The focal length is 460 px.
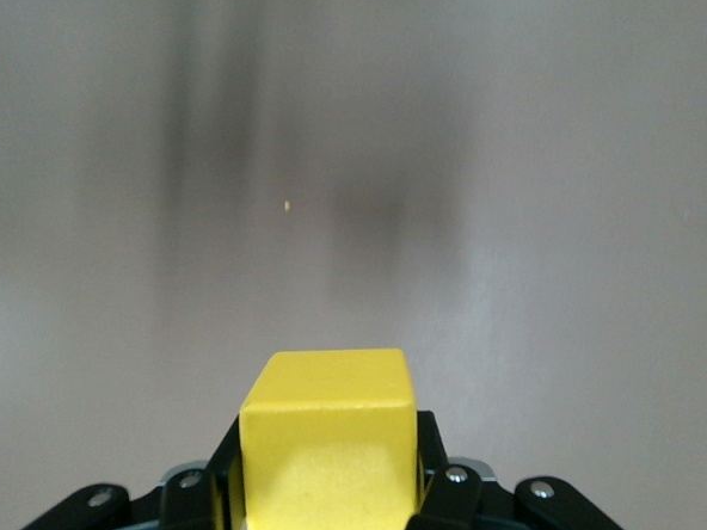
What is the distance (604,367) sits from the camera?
1.114 feet

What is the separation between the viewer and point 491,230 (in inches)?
13.72

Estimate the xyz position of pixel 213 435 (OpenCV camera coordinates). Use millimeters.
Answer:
(-118, 144, 392)

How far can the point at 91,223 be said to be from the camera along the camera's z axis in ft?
1.311

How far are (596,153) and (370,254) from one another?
0.603 ft

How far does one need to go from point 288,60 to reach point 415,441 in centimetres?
32.5

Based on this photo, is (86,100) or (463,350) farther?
(86,100)

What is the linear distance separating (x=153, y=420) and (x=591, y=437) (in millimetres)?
358

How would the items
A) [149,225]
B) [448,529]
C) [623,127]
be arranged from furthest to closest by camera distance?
[149,225], [623,127], [448,529]

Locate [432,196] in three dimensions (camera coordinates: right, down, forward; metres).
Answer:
(0.061, -0.053, 0.354)

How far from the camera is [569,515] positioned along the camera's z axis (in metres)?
0.095

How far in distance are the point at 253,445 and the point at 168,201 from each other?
1.001 feet

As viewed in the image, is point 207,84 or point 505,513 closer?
point 505,513

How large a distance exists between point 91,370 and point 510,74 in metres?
0.423

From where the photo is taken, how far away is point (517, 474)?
35.4 cm

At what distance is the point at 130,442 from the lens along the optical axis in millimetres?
404

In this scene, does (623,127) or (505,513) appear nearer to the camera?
(505,513)

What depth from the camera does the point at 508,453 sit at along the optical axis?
354mm

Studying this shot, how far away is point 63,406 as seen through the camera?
0.413m

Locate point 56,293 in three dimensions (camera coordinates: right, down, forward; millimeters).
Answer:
(-260, 25, 408)

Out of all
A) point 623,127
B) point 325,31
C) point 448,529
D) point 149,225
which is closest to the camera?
point 448,529

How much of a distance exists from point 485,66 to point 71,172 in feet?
1.159

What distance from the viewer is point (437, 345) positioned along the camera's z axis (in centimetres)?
35.9
